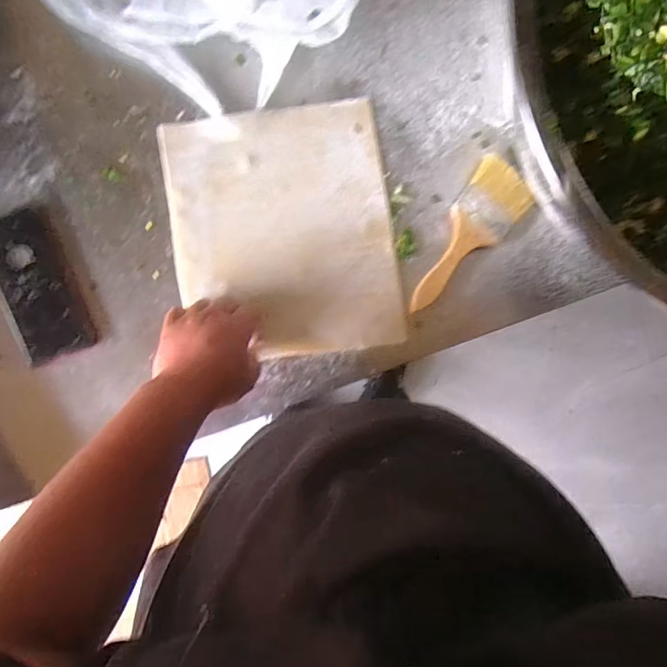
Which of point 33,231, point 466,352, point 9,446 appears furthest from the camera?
point 466,352

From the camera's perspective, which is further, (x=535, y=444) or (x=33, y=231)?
(x=535, y=444)

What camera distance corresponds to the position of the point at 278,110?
514 mm

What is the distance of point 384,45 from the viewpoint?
0.53 meters

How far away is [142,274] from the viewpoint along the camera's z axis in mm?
508

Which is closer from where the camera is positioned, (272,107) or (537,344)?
(272,107)

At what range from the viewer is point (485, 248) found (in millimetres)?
540

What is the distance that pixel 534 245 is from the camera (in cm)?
55.0

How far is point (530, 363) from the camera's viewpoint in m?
1.39

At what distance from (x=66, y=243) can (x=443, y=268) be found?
0.41 metres

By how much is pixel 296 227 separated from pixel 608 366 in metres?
1.21

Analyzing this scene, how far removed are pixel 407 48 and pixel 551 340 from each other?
1065mm

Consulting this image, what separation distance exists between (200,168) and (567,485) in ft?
4.63

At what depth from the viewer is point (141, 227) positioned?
1.670 feet

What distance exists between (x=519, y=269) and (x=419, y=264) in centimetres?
12.4

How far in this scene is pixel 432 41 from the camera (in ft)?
1.76

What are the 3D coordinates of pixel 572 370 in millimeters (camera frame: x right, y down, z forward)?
(709, 111, 1386)

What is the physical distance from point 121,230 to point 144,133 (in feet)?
0.35

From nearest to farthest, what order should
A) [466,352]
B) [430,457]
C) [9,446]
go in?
1. [430,457]
2. [9,446]
3. [466,352]

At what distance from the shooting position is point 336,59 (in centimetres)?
52.3

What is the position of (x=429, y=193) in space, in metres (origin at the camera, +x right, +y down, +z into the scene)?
(0.111, -0.162, 0.537)

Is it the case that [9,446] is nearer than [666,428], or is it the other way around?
[9,446]

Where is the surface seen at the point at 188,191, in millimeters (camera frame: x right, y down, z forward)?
(-159, -156, 512)
